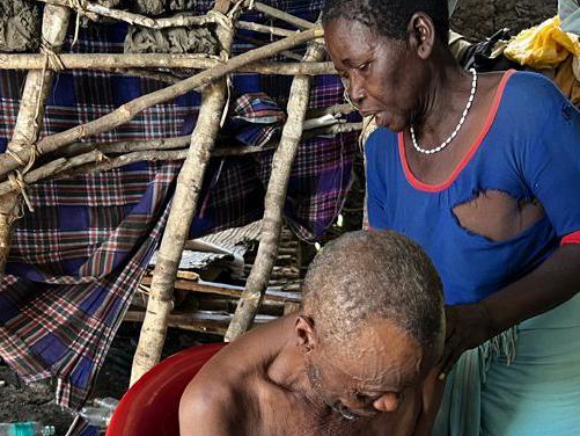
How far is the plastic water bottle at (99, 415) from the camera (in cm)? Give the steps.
Edges: (106, 397), (93, 426)
Real size ≈ 11.5 cm
Size in the image = √((106 − 93)² + (426 − 397)²) = 32 px
Focal length ≈ 740 px
Depth = focal length × real size / size in the image = 740 × 11.5 / 32 = 265.9 cm
